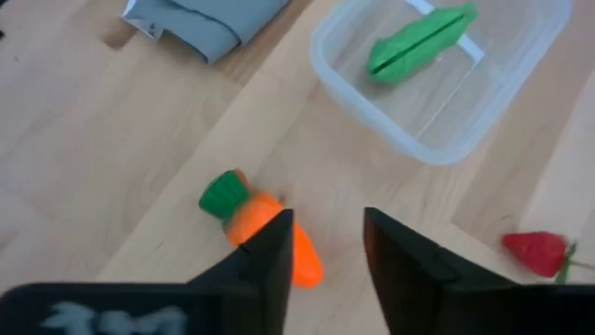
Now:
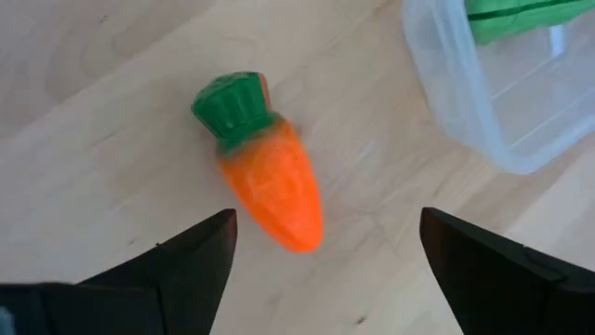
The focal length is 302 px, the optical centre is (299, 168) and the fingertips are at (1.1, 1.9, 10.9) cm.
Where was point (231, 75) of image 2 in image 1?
[217, 177]
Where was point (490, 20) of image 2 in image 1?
[385, 69]
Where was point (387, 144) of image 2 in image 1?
[360, 181]
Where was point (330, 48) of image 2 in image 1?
[288, 132]
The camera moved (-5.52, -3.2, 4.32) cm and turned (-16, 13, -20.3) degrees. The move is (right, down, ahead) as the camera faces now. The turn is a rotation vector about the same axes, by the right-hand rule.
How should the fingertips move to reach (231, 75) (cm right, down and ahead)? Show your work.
Same point in image 1: (217, 177)
Lens distortion: small
With the camera's turn undone = (217, 177) rotated by (16, -13, 20.3) degrees = (151, 42)
Shift in x = 151 - 231 = -80 px
Pixels from centre = 151 - 299 = -148 px
Depth = (focal length * move right - pixels from centre * move ahead) / shift = (302 * (-5.52) - (-148) * 4.32) / (-80) = (-1667.04 - (-639.36)) / (-80) = -1027.68 / (-80) = 12.8 cm
Right of the camera = (x - centre x) * depth / focal length = (231 - 299) * 12.8 / 302 = -2.9 cm
Down from the camera = (y - centre y) * depth / focal length = (75 - 168) * 12.8 / 302 = -3.9 cm
Offset = (right, down, depth) - fingertips = (-2.9, -3.9, 12.8) - (1.1, 1.9, 10.9) = (-4.0, -5.8, 1.9) cm
Between the fingers? no
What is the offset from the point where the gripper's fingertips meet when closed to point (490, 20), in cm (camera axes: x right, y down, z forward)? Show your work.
Same point in image 1: (385, 69)
Lens distortion: small
With the camera's turn undone = (385, 69) rotated by (16, -13, 20.3) degrees = (367, 2)
Shift in x = 367 - 490 = -123 px
Pixels from centre = 367 - 299 = 68 px
Depth = (focal length * move right - pixels from centre * move ahead) / shift = (302 * (-5.52) - 68 * 4.32) / (-123) = (-1667.04 - 293.76) / (-123) = -1960.8 / (-123) = 15.9 cm
Right of the camera ~ 10.2 cm
Down from the camera ~ -7.9 cm
Offset = (right, down, depth) - fingertips = (10.2, -7.9, 15.9) - (1.1, 1.9, 10.9) = (9.1, -9.8, 5.0) cm
Between the fingers? no
